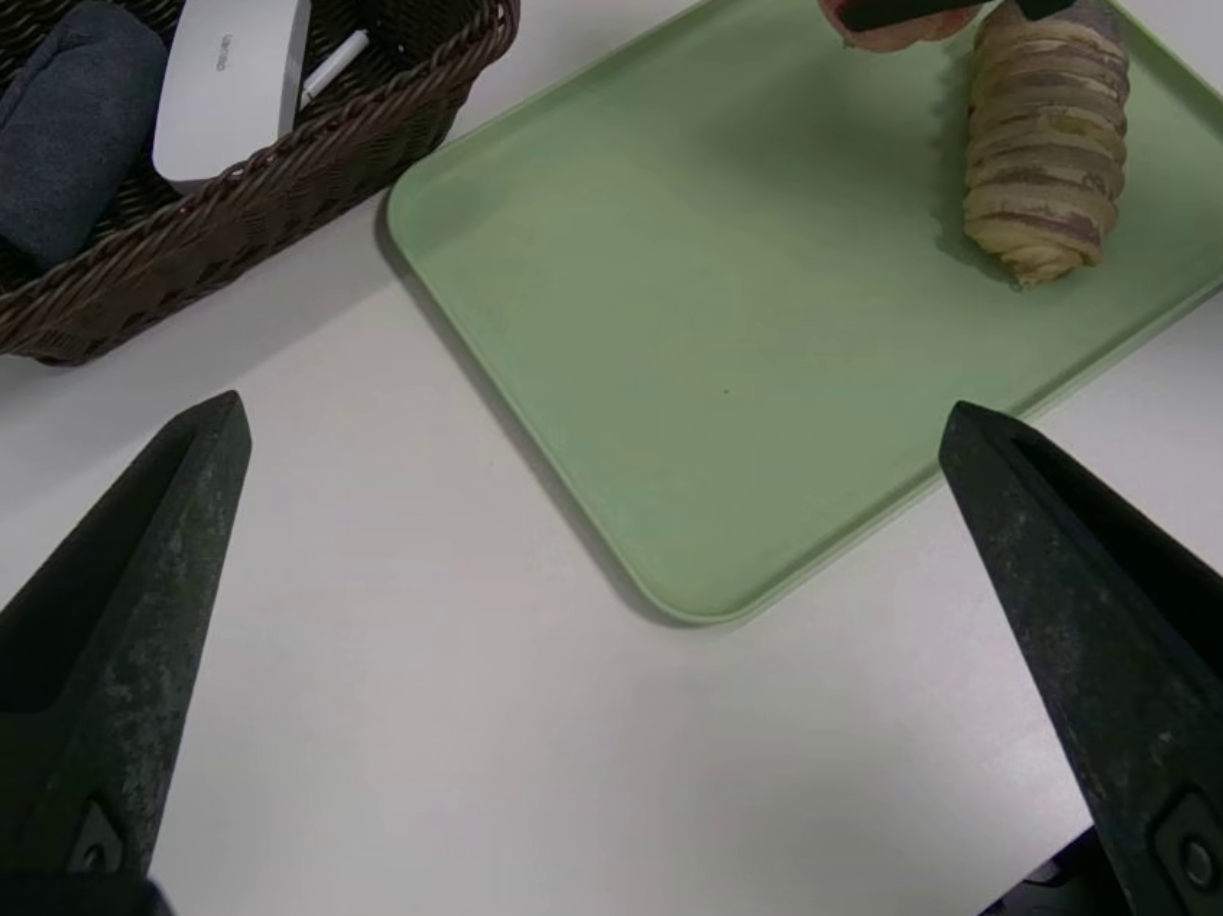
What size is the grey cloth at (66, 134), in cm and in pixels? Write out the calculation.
Physical size ~ 12.5 cm
Opposite edges: (1, 241), (137, 19)
Size in the image = sqrt((137 - 1)**2 + (241 - 19)**2) = 260 px
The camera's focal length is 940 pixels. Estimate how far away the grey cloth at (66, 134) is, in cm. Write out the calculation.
Distance from the camera = focal length * physical size / size in the image = 940 * 12.5 / 260 = 45.2 cm
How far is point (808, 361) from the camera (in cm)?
43.1
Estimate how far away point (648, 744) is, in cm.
38.3
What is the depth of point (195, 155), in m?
0.423
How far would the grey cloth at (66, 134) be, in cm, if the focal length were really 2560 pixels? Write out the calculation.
Distance from the camera = focal length * physical size / size in the image = 2560 * 12.5 / 260 = 123.1 cm
